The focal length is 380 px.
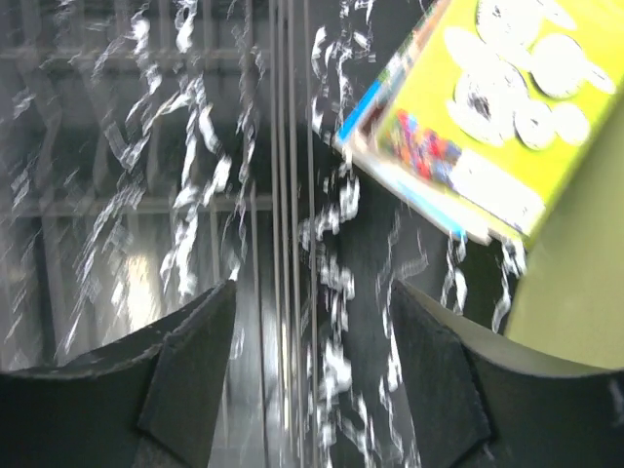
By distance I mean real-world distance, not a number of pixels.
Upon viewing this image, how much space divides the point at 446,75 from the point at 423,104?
0.023 m

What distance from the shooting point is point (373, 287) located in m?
0.330

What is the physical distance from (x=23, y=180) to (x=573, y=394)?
369mm

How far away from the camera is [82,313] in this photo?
1.030 ft

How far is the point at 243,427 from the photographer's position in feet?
1.105

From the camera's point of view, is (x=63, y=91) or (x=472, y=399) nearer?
(x=472, y=399)

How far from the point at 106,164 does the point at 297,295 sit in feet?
0.615

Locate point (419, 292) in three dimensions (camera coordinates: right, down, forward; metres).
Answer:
(0.034, 0.018, 0.127)

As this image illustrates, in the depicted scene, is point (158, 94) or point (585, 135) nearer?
point (585, 135)

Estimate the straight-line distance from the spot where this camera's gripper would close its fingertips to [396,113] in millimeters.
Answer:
145

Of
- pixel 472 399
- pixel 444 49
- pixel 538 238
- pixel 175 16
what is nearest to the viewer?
pixel 472 399

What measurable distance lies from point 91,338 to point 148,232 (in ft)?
0.339

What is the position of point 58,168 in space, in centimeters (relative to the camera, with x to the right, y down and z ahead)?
(-20.3, -5.5, 29.9)

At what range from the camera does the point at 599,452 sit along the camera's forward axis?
45mm

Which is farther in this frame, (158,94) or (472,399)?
(158,94)

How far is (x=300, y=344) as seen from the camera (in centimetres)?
33.1

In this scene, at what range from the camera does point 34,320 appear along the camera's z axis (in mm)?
312

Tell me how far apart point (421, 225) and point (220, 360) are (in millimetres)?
240

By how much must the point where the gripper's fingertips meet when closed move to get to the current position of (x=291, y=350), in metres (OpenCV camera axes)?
(-0.020, 0.078, 0.182)

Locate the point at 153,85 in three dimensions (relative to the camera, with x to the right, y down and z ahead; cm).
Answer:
(-12.7, -12.0, 29.7)

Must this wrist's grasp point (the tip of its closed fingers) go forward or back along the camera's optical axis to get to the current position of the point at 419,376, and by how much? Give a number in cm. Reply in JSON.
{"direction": "back", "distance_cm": 4.1}

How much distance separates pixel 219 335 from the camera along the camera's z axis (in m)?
0.126

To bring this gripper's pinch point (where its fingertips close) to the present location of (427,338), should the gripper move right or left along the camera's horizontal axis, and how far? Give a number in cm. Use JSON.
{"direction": "right", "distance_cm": 3.1}

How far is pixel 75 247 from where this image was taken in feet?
1.008

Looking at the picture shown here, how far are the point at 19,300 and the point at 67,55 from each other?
0.655 ft

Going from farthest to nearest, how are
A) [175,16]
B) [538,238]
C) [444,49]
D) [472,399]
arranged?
[538,238] → [175,16] → [444,49] → [472,399]

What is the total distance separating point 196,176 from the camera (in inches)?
12.13
